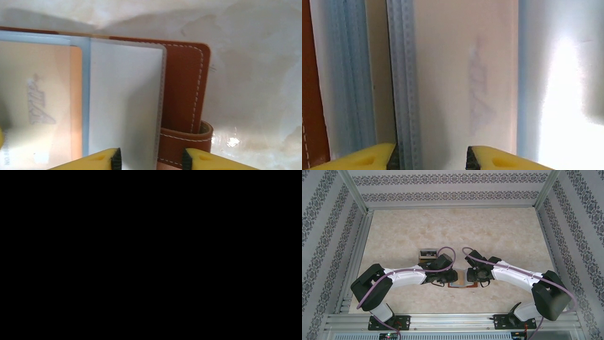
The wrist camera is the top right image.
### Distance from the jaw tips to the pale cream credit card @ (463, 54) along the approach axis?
0.5 in in the pointing direction.

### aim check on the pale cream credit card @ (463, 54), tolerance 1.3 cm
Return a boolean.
False

